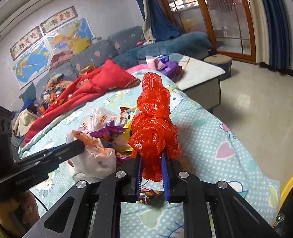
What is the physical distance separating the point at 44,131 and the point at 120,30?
9.912 ft

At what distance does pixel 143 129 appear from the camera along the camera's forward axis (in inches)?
4.58

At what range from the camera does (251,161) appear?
12.5cm

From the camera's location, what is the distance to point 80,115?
43.6cm

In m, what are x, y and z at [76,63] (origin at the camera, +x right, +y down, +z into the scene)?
(-1.391, -1.090, 2.071)

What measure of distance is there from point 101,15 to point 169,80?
3149mm

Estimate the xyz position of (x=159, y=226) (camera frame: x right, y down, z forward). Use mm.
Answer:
(14, 125, 108)

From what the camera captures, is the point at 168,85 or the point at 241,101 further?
the point at 241,101

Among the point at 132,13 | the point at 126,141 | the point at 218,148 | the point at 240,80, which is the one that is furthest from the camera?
the point at 132,13

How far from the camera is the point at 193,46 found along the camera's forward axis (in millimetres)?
1483

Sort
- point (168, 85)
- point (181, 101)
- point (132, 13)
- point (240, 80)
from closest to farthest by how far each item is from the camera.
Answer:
point (181, 101) < point (168, 85) < point (240, 80) < point (132, 13)

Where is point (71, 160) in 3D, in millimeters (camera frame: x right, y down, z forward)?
(-100, 55, 144)

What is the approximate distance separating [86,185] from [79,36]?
3.112m

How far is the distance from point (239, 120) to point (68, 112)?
1.084m

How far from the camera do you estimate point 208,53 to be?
1825 millimetres

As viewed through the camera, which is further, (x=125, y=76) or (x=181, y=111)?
(x=125, y=76)

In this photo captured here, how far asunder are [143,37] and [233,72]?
6.927 ft

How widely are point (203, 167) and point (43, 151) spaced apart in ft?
0.766

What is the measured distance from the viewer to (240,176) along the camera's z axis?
4.48 inches

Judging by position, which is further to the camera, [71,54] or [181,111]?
[71,54]

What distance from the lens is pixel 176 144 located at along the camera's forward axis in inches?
4.98

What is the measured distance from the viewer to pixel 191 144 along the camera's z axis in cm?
18.1

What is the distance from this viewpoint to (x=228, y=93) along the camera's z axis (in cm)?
104.2
